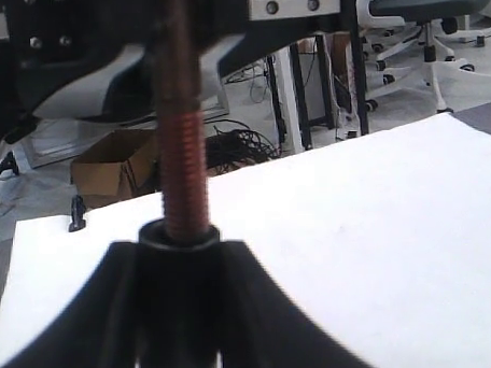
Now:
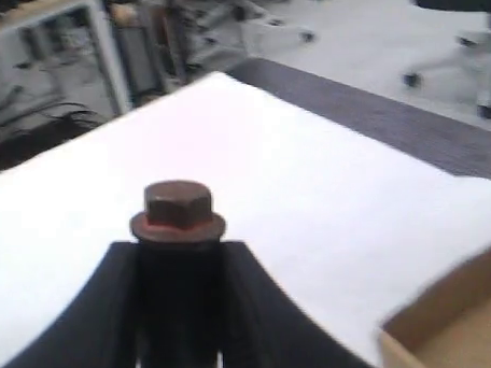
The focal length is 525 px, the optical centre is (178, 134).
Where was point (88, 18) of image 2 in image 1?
hidden
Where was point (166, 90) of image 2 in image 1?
[337, 124]
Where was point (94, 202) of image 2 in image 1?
[306, 226]
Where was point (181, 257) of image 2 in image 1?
moved
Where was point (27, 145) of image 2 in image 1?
hidden
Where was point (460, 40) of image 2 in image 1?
out of view
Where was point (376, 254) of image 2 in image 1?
out of view
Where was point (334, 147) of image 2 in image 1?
out of view
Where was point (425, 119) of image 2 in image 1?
out of view
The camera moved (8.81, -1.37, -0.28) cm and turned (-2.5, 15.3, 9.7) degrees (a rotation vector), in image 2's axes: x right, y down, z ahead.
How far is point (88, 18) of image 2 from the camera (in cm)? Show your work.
In image 1: hidden, so can't triangulate
Depth by eye: about 177.1 cm
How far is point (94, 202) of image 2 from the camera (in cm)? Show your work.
In image 1: (306, 226)
Lens distortion: small
With the camera's turn undone = (306, 226) rotated by (2.5, -15.3, -9.7) degrees = (175, 190)
Shift in x = 175 - 94 = 81 px
Pixels from centre = 175 - 178 = -3 px
Depth = (focal length * move right - pixels from centre * move ahead) / shift = (525 * 8.81 - (-3) * (-0.28)) / 81 = (4625.25 - 0.84) / 81 = 4624.41 / 81 = 57.1 cm
